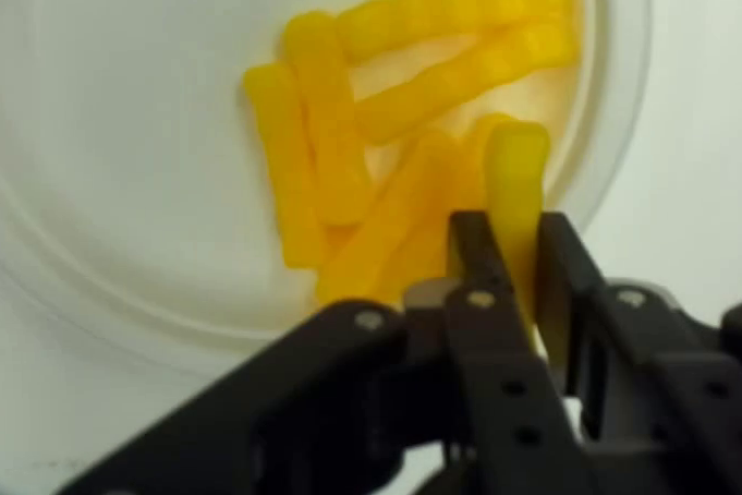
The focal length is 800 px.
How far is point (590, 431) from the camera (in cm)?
13.0
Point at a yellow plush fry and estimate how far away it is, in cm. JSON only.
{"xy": [269, 83], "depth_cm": 19.3}
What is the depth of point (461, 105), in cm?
19.2
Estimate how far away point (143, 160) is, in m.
0.205
